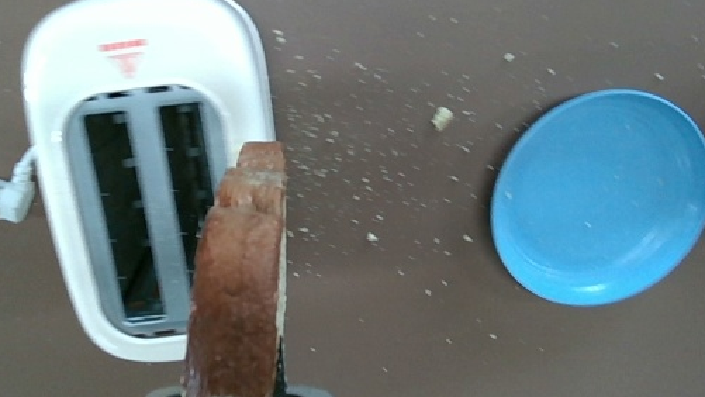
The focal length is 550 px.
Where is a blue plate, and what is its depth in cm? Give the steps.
Pixel: (602, 197)
Opposite edges: (518, 281), (685, 114)
Apparent size = sqrt((685 - 518)**2 + (281 - 114)**2) = 236 px
Physical size ~ 19.6 cm
Distance = focal length * physical size / apparent size = 550 * 19.6 / 236 = 45.7 cm
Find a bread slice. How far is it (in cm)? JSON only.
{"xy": [237, 320], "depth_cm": 10.2}
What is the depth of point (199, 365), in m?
0.105
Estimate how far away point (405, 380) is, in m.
0.534
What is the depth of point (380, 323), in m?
0.517
